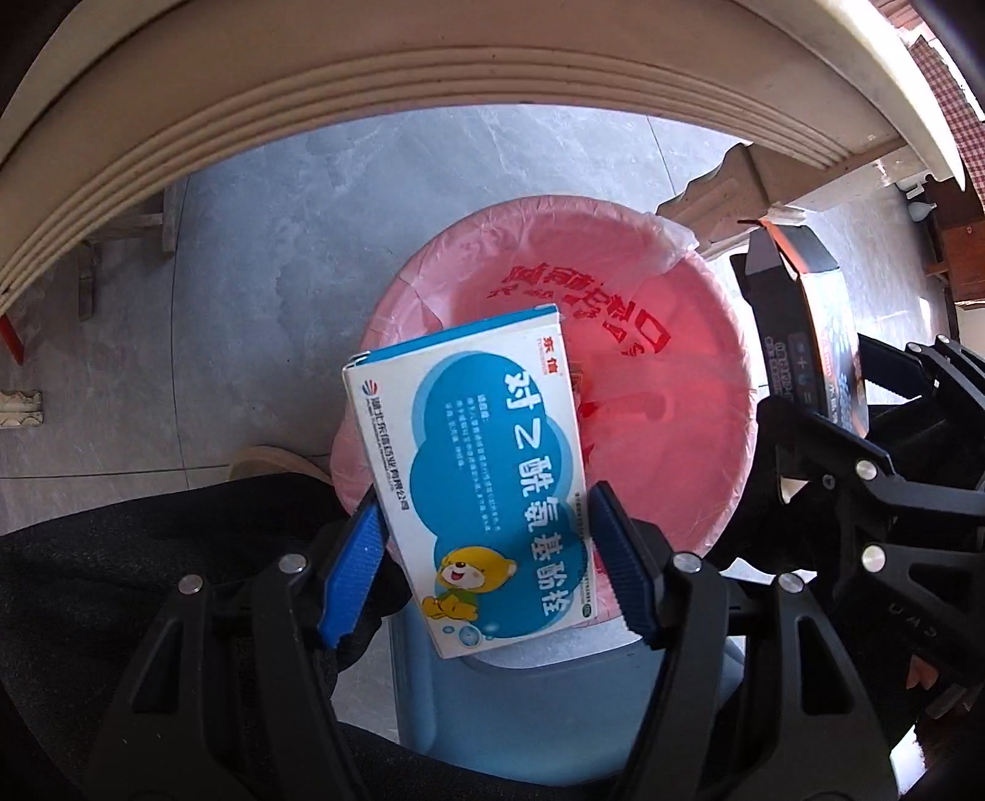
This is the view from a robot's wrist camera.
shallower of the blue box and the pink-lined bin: the blue box
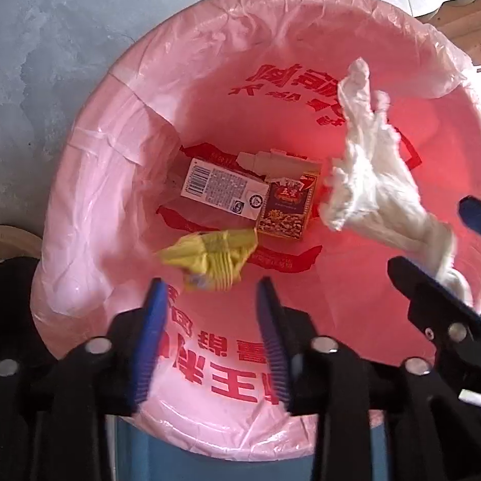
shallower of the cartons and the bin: the bin
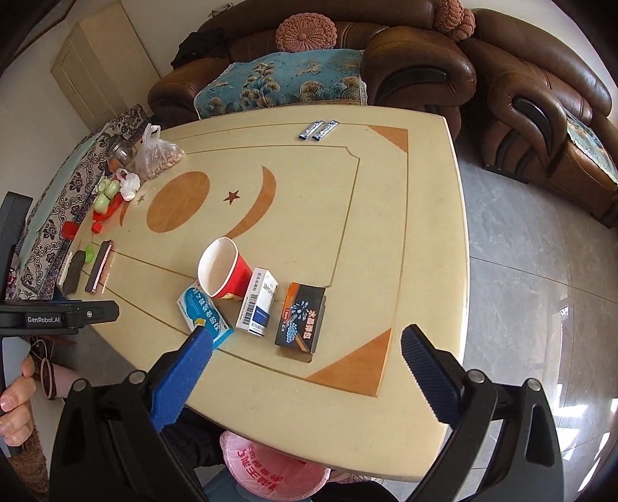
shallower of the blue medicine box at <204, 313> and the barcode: the barcode
